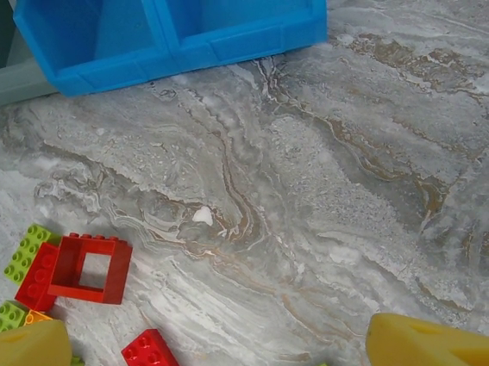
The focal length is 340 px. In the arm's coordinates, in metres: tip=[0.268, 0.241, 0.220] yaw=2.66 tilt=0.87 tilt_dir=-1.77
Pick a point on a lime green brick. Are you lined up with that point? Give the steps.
Lime green brick: pixel (37, 234)
Spot straight below the gripper: (296, 335)
Error right in the picture ~ -0.258 m
Error up in the picture ~ 0.105 m
Picture right, in the arm's axes = (cos(yaw), sin(yaw)) = (cos(2.66), sin(2.66)) = (-0.886, 0.463)
Picture up, in the arm's axes = (-sin(yaw), cos(yaw)) = (-0.463, -0.886)
Move = error right * picture right + error up * picture up = -0.258 * (-0.886, 0.463) + 0.105 * (-0.463, -0.886) = (0.180, -0.212) m
Target = tip + move = (0.268, 0.241) + (0.180, -0.212) = (0.448, 0.029) m
Distance to move = sqrt(0.180**2 + (-0.212)**2) = 0.278 m
Lined up (within 0.02 m)? 0.278 >= 0.02, so no
